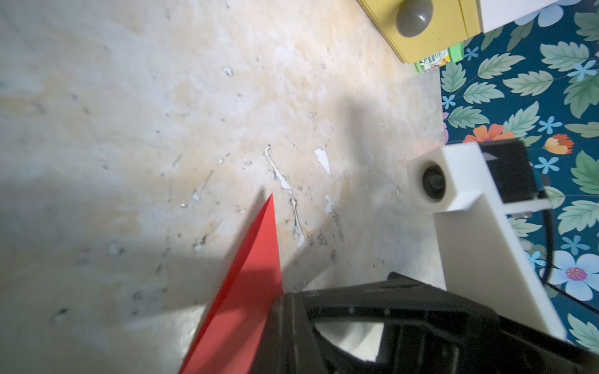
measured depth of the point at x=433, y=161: 10.7 centimetres
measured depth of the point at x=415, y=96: 31.1 centimetres
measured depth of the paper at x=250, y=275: 8.9 centimetres
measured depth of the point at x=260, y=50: 11.1 centimetres
